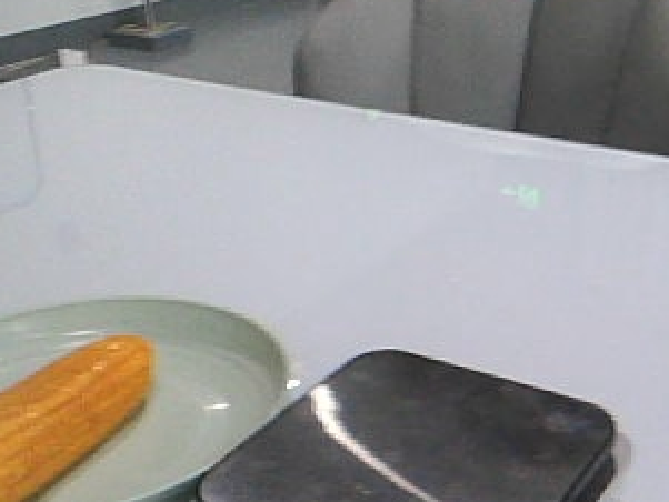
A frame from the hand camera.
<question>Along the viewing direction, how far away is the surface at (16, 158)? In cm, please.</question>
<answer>Around 94.6 cm</answer>
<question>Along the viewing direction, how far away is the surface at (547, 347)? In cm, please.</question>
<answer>Around 60.0 cm</answer>
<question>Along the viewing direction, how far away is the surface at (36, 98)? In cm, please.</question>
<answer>Around 111.0 cm</answer>
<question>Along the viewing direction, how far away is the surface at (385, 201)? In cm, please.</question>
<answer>Around 82.1 cm</answer>
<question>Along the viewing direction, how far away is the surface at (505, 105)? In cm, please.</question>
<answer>Around 125.8 cm</answer>
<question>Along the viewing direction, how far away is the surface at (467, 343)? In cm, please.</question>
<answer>Around 61.1 cm</answer>
